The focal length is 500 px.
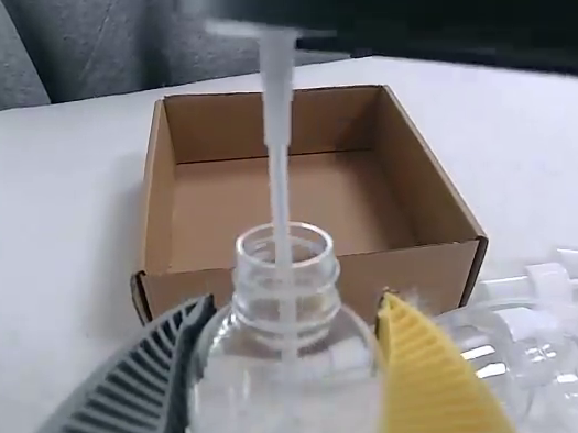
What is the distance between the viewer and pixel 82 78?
1.813ft

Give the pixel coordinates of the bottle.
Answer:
(287, 262)

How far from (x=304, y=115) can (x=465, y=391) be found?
0.29m

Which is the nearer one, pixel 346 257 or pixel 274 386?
pixel 274 386

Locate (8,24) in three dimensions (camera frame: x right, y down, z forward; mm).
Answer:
(-286, -195, 493)

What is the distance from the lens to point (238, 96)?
0.35m

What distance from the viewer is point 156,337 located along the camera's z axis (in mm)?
105

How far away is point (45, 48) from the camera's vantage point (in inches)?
20.82

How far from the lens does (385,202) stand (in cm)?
33.6

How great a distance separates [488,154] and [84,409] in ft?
1.19

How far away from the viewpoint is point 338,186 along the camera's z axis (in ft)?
1.15

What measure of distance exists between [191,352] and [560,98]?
452 millimetres

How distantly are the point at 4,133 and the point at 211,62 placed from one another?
211 millimetres

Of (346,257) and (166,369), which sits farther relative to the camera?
(346,257)

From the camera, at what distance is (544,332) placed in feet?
0.81

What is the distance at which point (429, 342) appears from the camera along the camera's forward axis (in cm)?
10.4

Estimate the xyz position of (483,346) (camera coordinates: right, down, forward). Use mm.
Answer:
(92, 61, 240)
